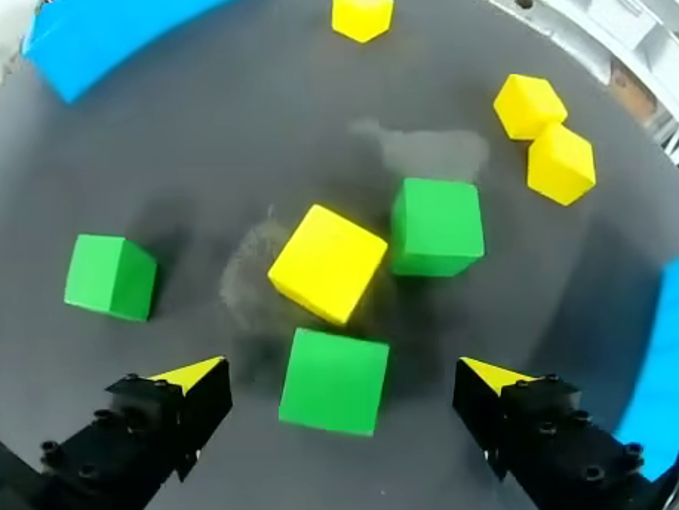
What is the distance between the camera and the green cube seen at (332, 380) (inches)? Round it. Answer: Somewhere near 3 in.
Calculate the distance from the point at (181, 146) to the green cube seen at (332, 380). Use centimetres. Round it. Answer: Looks like 14 cm.
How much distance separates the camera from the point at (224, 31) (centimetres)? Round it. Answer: Around 18 cm.
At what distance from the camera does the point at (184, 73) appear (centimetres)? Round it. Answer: Approximately 16 cm.
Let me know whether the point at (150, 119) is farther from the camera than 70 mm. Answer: Yes.
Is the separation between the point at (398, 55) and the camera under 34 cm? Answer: Yes.
